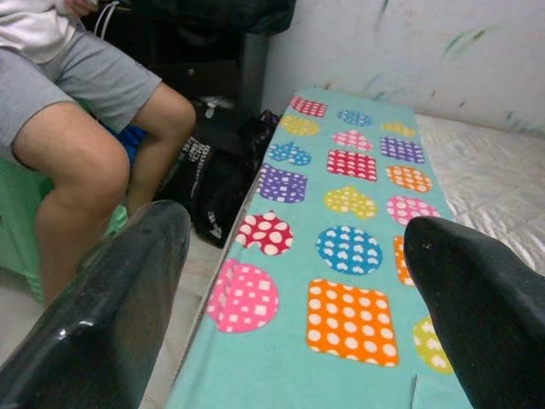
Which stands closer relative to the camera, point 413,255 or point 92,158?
point 413,255

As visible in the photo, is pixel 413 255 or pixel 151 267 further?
pixel 413 255

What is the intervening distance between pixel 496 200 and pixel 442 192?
14.7 centimetres

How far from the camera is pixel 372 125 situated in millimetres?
1155

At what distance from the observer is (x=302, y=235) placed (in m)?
0.67

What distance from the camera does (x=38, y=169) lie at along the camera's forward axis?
0.61m

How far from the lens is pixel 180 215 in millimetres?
95

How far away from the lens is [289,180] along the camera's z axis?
826 mm

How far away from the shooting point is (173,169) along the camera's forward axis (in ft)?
3.87

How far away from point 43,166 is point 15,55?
0.758 ft

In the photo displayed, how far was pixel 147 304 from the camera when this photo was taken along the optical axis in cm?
7.0

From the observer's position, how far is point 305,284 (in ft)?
1.88

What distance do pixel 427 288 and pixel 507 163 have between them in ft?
4.04

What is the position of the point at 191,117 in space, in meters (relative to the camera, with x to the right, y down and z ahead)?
(-0.229, -0.240, 0.941)

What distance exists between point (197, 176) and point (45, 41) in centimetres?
56.1

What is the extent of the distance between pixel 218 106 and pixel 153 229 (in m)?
1.12

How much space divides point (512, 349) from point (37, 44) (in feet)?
2.90

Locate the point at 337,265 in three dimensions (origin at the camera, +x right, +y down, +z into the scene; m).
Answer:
(0.113, 0.109, 0.621)

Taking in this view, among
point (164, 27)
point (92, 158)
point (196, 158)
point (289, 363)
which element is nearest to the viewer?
point (289, 363)

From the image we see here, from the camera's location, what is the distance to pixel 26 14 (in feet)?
2.23

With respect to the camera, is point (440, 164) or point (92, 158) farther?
point (440, 164)

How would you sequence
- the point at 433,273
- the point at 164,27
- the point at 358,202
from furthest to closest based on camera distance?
the point at 164,27 → the point at 358,202 → the point at 433,273

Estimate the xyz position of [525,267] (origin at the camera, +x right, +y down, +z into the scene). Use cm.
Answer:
(4.9, 1.2, 6.7)
